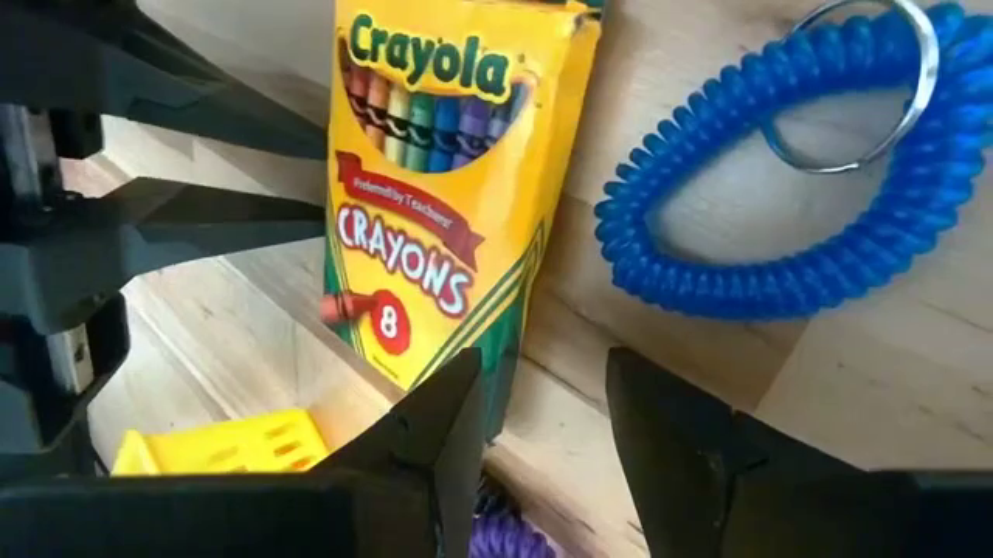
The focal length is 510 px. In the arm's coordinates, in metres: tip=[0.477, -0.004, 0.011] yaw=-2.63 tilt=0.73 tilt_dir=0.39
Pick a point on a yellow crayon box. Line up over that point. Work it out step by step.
Yellow crayon box: pixel (460, 76)
Spot straight below the gripper: (584, 349)
Error right in the picture ≈ -0.015 m
Error up in the picture ≈ 0.059 m
Picture right, in the arm's axes = (cos(yaw), sin(yaw)) = (cos(-2.63), sin(-2.63)) = (-0.872, -0.490)
Picture up, in the arm's axes = (-sin(yaw), cos(yaw)) = (0.490, -0.872)
Move = error right * picture right + error up * picture up = -0.015 * (-0.872, -0.490) + 0.059 * (0.490, -0.872) = (0.042, -0.044) m
Target = tip + move = (0.477, -0.004) + (0.042, -0.044) = (0.519, -0.048) m
Length of the move = sqrt(0.042^2 + (-0.044)^2) = 0.061 m
Lined up already (within 0.02 m)? 0.061 >= 0.02, so no
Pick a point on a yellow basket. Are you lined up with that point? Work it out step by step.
Yellow basket: pixel (273, 442)
Spot straight below the gripper: (584, 349)
Error right in the picture ≈ -0.108 m
Error up in the picture ≈ -0.058 m
Picture right, in the arm's axes = (cos(yaw), sin(yaw)) = (cos(-2.63), sin(-2.63)) = (-0.872, -0.490)
Picture up, in the arm's axes = (-sin(yaw), cos(yaw)) = (0.490, -0.872)
Move = error right * picture right + error up * picture up = -0.108 * (-0.872, -0.490) + (-0.058) * (0.490, -0.872) = (0.066, 0.103) m
Target = tip + move = (0.477, -0.004) + (0.066, 0.103) = (0.543, 0.099) m
Length of the move = sqrt(0.066^2 + 0.103^2) = 0.122 m
Lined up (within 0.02 m)? 0.122 >= 0.02, so no
